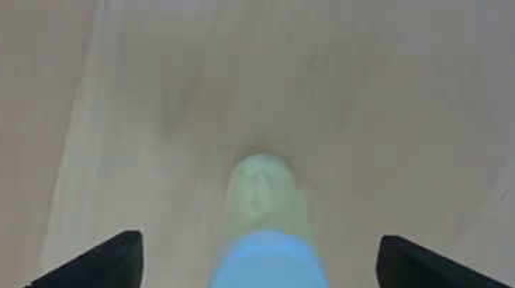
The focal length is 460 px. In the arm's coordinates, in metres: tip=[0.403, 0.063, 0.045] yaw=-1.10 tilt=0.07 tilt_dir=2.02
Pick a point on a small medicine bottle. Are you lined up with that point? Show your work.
Small medicine bottle: pixel (269, 257)
Where the gripper would land: (263, 256)
Offset right in the image ≈ 0.002 m
Offset up in the image ≈ 0.006 m
Image right, in the arm's axes = (cos(yaw), sin(yaw)) = (cos(-1.10), sin(-1.10)) = (0.454, -0.891)
Image up, in the arm's axes = (-sin(yaw), cos(yaw)) = (0.891, 0.454)
Move = offset right × image right + offset up × image up = 0.002 × (0.454, -0.891) + 0.006 × (0.891, 0.454) = (0.006, 0.001) m
Goal = tip + move = (0.403, 0.063) + (0.006, 0.001) = (0.409, 0.064) m
Distance to move = √(0.006² + 0.001²) = 0.006 m
Lined up (within 0.02 m)? 0.006 < 0.02, so yes
